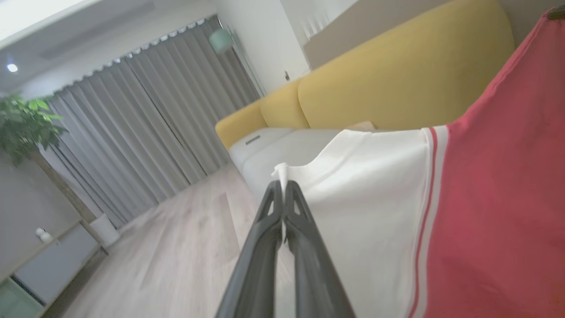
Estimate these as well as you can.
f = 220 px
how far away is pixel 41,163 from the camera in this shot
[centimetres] 230.6
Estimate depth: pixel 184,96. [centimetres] 331.8
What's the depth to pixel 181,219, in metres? 2.235
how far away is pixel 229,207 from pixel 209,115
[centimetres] 213.2
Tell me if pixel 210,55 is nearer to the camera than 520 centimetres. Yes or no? yes
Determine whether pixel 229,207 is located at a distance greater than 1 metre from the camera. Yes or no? yes
